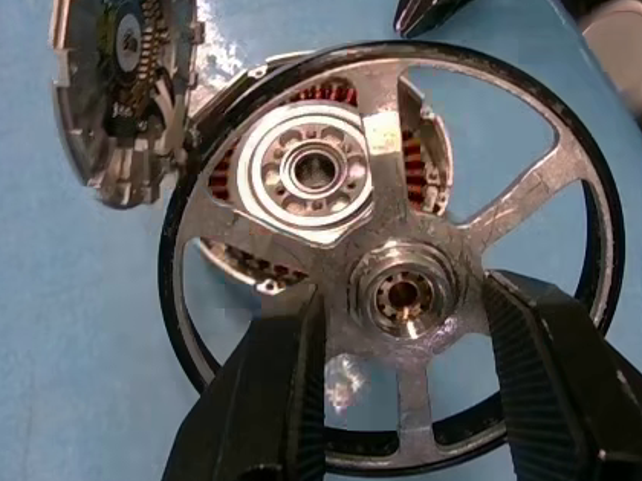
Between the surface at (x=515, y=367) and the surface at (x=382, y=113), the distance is 45 millimetres.
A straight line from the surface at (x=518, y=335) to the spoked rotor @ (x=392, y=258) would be 25 millimetres long.
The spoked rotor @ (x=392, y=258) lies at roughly 100 millimetres from the camera.
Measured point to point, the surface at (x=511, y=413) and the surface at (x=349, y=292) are 33 millimetres apart.
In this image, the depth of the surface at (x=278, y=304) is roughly 88 millimetres.
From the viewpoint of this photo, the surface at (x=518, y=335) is 84 millimetres away.
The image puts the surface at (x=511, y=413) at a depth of 87 millimetres.
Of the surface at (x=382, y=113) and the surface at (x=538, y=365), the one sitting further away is the surface at (x=382, y=113).
